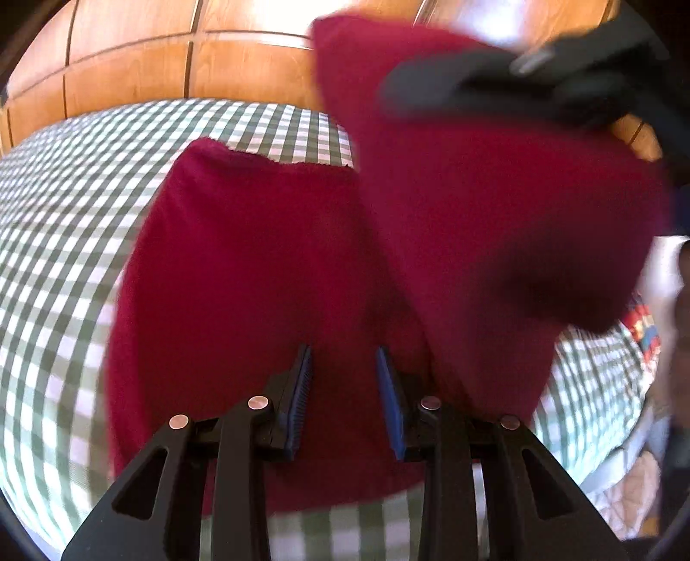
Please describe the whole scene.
A black gripper faces a piece of dark red fabric lying on a green and white checked surface. Another part of the red fabric is raised close to the camera on the right, blurry and next to a dark tool. Shiny wooden panels run along the back.
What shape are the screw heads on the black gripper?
The screw heads are round.
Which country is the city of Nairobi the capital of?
Nairobi is the capital of Kenya.
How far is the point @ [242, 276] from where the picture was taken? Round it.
0.15 m
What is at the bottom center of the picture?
It is a pair of black gripper fingers with round metal screws.
